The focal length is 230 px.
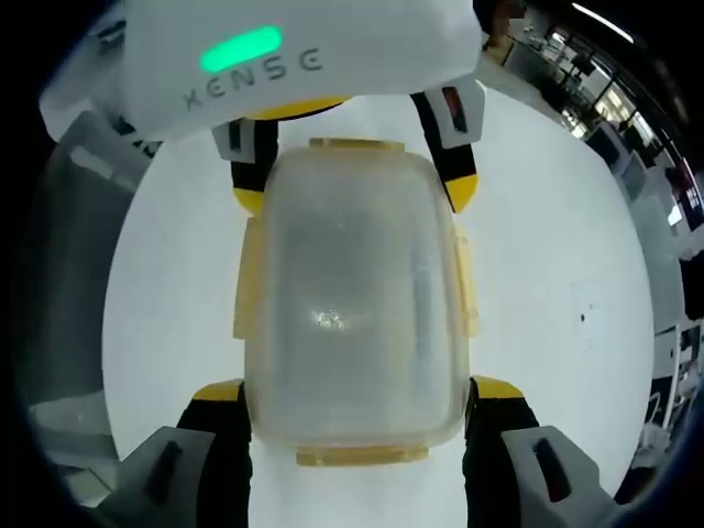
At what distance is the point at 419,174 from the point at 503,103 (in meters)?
0.449

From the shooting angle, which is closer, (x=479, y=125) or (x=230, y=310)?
(x=479, y=125)

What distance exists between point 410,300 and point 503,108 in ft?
1.588

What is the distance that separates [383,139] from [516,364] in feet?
0.901

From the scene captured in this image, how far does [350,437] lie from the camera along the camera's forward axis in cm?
8.1

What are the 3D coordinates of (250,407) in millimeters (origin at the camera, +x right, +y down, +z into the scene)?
(-45, 60, 80)

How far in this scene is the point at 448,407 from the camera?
0.086m

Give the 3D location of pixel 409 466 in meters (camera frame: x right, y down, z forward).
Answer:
(0.045, 0.163, 0.137)

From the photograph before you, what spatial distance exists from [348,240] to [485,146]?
0.921 ft

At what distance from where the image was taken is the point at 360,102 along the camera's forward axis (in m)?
0.256

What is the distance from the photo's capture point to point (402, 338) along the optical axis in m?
0.095

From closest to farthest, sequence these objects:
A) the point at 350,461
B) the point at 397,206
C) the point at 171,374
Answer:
the point at 350,461 → the point at 397,206 → the point at 171,374

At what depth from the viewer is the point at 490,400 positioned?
2.83 inches

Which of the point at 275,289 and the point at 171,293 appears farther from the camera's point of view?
the point at 171,293

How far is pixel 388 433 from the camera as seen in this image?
82 millimetres

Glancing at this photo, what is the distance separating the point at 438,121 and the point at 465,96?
1.8cm

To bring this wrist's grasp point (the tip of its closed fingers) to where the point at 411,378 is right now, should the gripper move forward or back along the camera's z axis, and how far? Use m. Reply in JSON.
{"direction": "back", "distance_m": 0.038}

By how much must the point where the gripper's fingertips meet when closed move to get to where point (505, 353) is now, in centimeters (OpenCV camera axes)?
(12.6, 2.2, 4.3)

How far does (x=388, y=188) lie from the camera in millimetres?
117

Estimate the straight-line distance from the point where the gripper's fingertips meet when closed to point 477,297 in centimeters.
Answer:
11.7

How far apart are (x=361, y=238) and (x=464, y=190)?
67 mm

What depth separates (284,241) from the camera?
10.7cm

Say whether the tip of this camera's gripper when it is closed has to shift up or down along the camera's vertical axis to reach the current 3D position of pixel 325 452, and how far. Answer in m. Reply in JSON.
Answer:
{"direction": "down", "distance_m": 0.025}

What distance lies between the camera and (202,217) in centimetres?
18.8

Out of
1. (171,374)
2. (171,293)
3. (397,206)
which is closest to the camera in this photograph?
(397,206)

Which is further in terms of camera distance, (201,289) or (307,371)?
(201,289)

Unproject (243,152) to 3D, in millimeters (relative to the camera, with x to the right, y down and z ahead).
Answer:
(-57, -60, 99)
